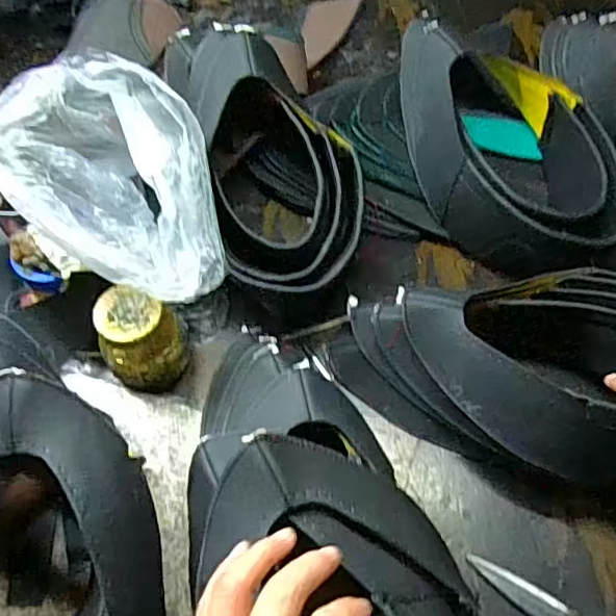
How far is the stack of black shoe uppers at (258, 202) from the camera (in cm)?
60.1
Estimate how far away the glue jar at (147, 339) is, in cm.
50.6
